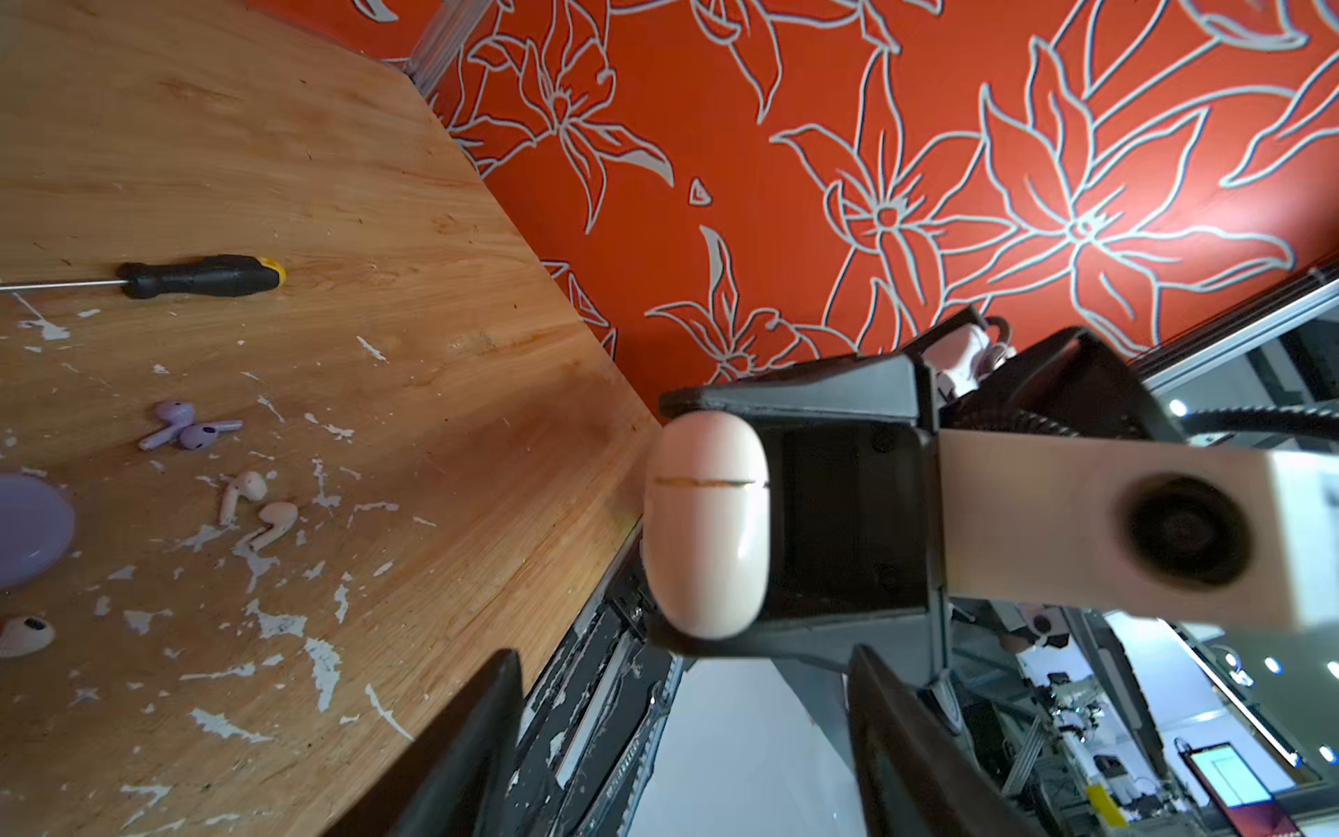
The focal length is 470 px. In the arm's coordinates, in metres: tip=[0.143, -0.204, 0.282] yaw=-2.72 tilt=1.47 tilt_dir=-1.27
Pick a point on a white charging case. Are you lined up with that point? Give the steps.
White charging case: at (706, 521)
Spot straight below the gripper: (676, 674)
Offset right in the picture ~ -0.018 m, after correcting for the viewing angle (in raw pixels, the point is right of the landing spot)
Offset up in the picture ~ 0.011 m
Picture right, in the arm's axes = (cos(yaw), sin(yaw)) = (cos(-2.72), sin(-2.72)) = (-0.912, -0.409)
Picture up, in the arm's axes = (-sin(yaw), cos(yaw)) = (0.409, -0.912)
Move = offset right * picture right + offset up * picture up = -0.018 * (-0.912, -0.409) + 0.011 * (0.409, -0.912) = (0.021, -0.003) m
Goal = tip + move = (0.143, -0.204) + (0.021, -0.003) = (0.164, -0.207) m
Distance to move = sqrt(0.021**2 + (-0.003)**2) = 0.021 m
Lined up (within 0.02 m)? 0.021 >= 0.02, so no
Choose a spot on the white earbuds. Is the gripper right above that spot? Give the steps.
White earbuds: at (280, 517)
Spot straight below the gripper: (676, 674)
Offset right in the picture ~ -0.071 m
Offset up in the picture ~ 0.154 m
Picture right, in the arm's axes = (cos(yaw), sin(yaw)) = (cos(-2.72), sin(-2.72)) = (-0.912, -0.409)
Picture up, in the arm's axes = (-sin(yaw), cos(yaw)) = (0.409, -0.912)
Move = offset right * picture right + offset up * picture up = -0.071 * (-0.912, -0.409) + 0.154 * (0.409, -0.912) = (0.128, -0.111) m
Goal = tip + move = (0.143, -0.204) + (0.128, -0.111) = (0.271, -0.315) m
Distance to move = sqrt(0.128**2 + (-0.111)**2) = 0.169 m
Lined up (within 0.02 m)? 0.169 >= 0.02, so no
